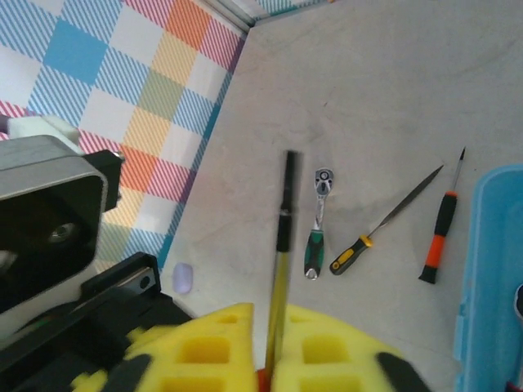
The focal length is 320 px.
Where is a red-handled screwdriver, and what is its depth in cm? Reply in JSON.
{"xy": [447, 207], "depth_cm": 32.3}
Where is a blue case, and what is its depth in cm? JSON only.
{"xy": [487, 339], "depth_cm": 25.4}
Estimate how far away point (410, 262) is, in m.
0.345
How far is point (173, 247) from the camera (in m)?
0.730
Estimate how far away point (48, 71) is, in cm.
58.2
